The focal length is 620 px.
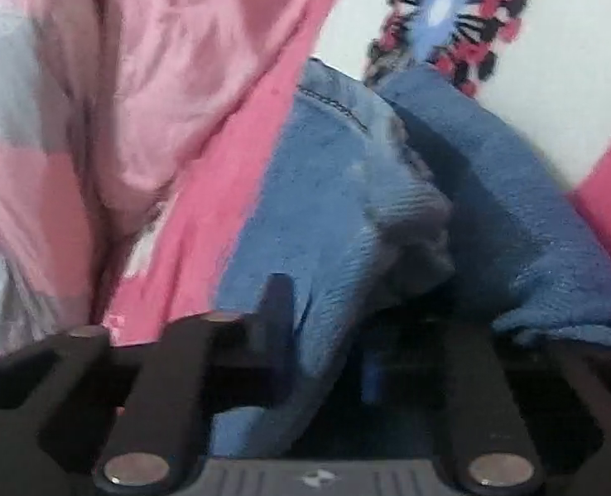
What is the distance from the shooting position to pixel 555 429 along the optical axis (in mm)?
76

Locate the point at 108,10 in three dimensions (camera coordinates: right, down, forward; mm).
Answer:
(-202, -234, 571)

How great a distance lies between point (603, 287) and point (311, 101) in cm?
12.0

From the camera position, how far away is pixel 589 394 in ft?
0.23

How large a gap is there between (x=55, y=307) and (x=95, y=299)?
0.06 metres

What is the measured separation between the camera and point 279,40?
40.7 cm

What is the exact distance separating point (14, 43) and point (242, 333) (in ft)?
1.79

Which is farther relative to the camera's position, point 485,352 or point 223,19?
point 223,19

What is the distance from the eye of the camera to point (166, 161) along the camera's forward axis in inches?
21.67

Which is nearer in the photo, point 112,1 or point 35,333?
point 112,1

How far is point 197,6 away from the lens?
17.21 inches

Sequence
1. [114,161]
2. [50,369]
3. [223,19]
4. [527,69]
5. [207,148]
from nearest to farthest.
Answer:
[50,369]
[527,69]
[223,19]
[207,148]
[114,161]

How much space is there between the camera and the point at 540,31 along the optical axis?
178mm

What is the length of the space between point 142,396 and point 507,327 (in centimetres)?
6.1

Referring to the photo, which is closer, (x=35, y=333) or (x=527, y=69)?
(x=527, y=69)

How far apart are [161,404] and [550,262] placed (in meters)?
0.07

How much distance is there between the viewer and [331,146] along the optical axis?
0.18 metres

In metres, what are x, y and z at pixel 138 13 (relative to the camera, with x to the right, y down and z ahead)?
(-0.151, -0.206, 0.513)

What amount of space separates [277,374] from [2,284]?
2.118 feet

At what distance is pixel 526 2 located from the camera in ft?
0.62

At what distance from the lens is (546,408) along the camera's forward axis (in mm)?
79

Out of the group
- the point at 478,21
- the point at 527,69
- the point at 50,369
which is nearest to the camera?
the point at 50,369

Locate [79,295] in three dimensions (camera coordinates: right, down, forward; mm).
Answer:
(-253, 59, 670)
